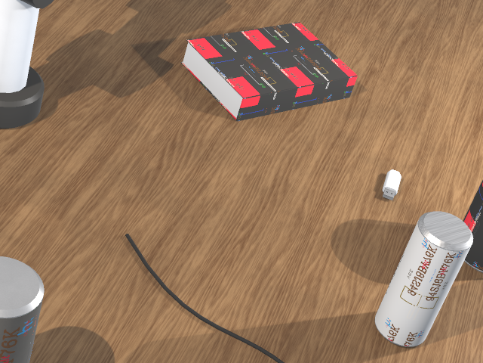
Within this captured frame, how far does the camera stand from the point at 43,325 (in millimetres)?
1062

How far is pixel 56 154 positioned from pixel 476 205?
0.44m

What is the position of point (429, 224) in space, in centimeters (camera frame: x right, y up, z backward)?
(17.1, -3.9, -109.5)

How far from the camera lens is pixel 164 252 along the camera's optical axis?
3.866ft

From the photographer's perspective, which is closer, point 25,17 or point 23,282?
point 23,282

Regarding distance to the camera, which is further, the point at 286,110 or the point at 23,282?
the point at 286,110

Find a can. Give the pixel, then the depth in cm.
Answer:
(423,278), 110.3 cm

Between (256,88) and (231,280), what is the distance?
0.30 metres

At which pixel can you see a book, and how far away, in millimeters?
(268, 70), 1424 millimeters

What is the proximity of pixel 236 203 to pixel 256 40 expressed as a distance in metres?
0.28

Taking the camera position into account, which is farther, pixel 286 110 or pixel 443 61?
pixel 443 61

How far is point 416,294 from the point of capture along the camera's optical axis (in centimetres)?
111.5

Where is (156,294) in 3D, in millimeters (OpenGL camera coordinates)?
(-80, -106, -1129)

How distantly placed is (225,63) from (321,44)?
0.15 m

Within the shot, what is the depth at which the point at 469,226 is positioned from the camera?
126.9cm

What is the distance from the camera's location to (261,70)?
1420mm

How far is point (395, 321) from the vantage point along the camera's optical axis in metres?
1.14

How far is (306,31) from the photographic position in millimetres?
1520

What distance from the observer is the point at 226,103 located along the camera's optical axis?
4.582 feet
